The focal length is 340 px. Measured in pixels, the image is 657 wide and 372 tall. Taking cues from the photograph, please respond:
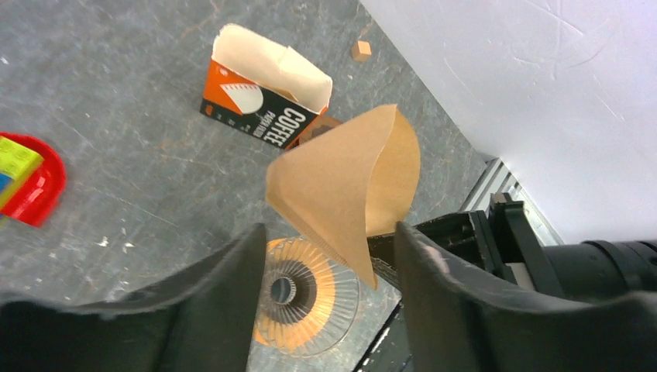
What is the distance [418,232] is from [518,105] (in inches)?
25.10

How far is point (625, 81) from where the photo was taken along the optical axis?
0.516 m

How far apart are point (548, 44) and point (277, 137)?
0.470 meters

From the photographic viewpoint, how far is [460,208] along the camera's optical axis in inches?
25.88

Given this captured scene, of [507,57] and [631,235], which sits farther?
[631,235]

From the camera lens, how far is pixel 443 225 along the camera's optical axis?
0.710 ft

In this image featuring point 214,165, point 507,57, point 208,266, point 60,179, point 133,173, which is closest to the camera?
point 208,266

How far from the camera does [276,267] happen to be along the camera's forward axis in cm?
31.9

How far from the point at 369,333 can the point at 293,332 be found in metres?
0.232

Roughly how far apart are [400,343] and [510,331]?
528mm

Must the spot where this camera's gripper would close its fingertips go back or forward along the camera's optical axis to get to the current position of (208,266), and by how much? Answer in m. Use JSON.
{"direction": "back", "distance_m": 0.055}

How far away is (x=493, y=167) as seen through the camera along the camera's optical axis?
0.733m

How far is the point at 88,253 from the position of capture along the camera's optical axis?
0.370m

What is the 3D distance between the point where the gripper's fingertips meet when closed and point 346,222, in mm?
46

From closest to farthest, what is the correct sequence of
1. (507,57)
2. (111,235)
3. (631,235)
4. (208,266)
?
(208,266)
(111,235)
(507,57)
(631,235)

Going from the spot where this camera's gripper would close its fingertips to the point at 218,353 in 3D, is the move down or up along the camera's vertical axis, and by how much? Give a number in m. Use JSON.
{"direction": "down", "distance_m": 0.022}

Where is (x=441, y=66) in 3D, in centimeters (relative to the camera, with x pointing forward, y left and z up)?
(69.2, -22.2, 25.0)

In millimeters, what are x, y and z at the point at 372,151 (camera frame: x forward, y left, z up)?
(179, -20, 19)

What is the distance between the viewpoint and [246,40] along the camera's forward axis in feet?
1.247

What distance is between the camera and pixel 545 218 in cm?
76.3

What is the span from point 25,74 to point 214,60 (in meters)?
0.226

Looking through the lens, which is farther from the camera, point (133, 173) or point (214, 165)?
point (214, 165)

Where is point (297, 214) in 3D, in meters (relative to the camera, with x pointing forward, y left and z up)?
(0.227, 0.024, -0.018)

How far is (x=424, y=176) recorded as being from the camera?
2.071ft

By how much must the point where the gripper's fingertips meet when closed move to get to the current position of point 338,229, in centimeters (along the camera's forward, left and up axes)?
(5.4, -0.5, -0.7)

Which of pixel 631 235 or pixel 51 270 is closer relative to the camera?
pixel 51 270

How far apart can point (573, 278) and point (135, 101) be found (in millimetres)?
485
